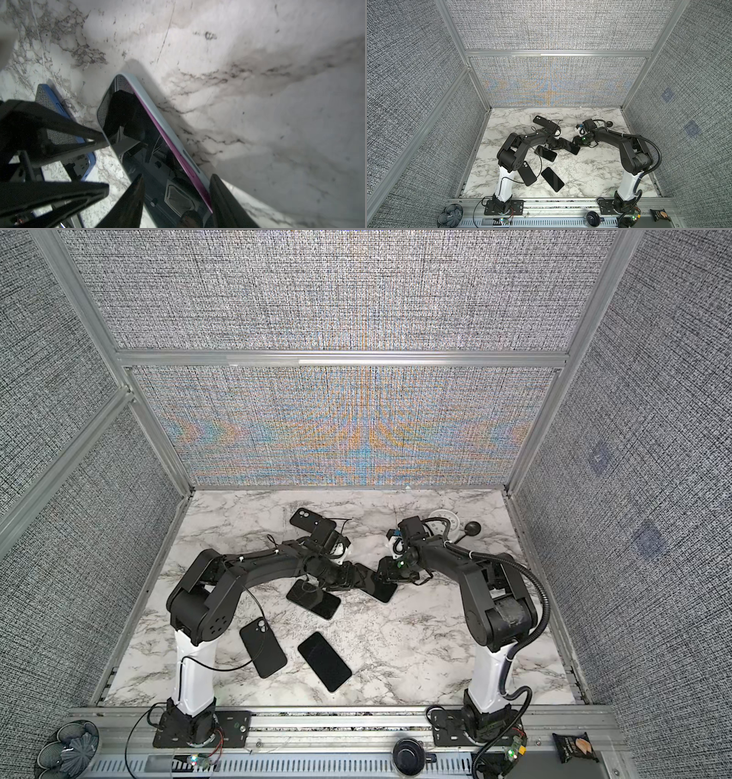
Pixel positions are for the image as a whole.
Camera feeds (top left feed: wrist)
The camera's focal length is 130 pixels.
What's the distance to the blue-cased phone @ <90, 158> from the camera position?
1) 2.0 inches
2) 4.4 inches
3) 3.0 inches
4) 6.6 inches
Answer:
4)
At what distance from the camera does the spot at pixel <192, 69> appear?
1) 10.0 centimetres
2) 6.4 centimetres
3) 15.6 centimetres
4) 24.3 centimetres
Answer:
1)
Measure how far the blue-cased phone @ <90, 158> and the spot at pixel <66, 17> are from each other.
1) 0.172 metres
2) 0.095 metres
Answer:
1)
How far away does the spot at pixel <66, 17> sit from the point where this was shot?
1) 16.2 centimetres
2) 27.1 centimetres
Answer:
1)
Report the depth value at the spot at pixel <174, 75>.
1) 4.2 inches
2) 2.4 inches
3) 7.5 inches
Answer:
1)
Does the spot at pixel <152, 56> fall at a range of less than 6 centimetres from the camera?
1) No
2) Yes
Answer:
1)
